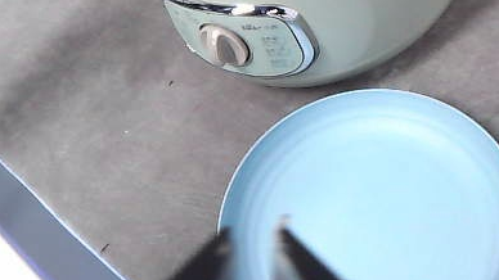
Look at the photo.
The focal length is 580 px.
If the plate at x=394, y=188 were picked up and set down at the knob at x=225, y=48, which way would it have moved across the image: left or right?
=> Left.
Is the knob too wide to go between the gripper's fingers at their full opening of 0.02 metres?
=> Yes.
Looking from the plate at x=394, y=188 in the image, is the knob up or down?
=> Up.
